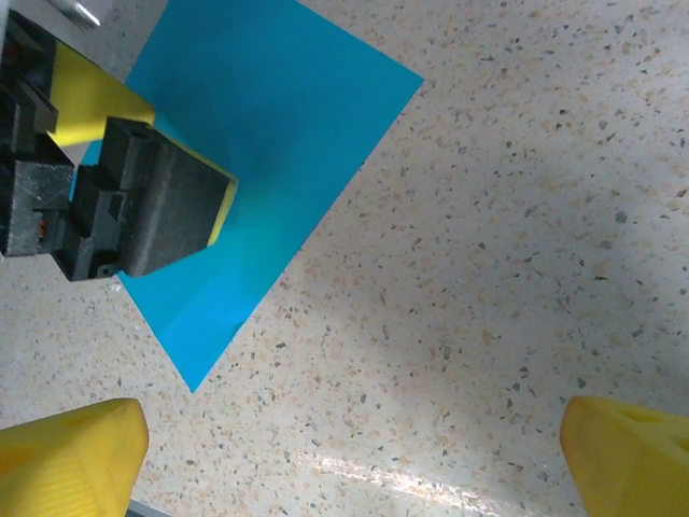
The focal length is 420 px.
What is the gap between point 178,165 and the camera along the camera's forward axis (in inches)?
6.25

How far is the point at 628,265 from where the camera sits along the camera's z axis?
140mm

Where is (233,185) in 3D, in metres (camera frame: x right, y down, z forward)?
(-0.051, -0.035, 0.190)

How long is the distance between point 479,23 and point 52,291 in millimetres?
322

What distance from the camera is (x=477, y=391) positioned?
0.518ft

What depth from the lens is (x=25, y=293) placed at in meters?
0.32

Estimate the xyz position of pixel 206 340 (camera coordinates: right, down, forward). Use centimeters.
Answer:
(-7.5, 4.2, 22.6)

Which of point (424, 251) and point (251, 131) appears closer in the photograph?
point (424, 251)

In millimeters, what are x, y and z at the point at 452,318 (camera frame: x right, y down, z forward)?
(42, 22, 165)

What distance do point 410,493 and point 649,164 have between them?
0.485ft

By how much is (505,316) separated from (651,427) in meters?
0.08

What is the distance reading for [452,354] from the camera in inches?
6.45

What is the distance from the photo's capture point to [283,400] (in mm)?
198

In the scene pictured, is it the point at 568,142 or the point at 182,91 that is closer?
the point at 568,142

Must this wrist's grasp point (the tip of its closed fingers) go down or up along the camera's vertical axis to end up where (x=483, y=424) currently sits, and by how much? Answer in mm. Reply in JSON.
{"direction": "down", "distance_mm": 25}

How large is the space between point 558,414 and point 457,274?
0.198ft

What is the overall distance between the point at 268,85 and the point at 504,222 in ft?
0.47

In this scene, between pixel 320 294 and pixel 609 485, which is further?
pixel 320 294

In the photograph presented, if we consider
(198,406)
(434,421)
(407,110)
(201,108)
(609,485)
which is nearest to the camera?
(609,485)

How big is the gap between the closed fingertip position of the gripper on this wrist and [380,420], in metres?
0.09

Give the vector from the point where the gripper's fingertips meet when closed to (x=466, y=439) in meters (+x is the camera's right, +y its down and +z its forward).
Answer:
(0.044, 0.032, 0.065)

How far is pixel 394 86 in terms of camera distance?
0.19 metres

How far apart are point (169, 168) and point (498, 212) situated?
126 mm

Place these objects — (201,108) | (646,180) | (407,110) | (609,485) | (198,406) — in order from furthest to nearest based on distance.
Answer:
(201,108) → (198,406) → (407,110) → (646,180) → (609,485)

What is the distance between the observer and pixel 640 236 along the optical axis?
13.9 cm

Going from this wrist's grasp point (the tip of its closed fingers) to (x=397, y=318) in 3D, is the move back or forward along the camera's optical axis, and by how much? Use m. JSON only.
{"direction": "forward", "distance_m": 0.083}

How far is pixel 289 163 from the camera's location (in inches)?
8.35
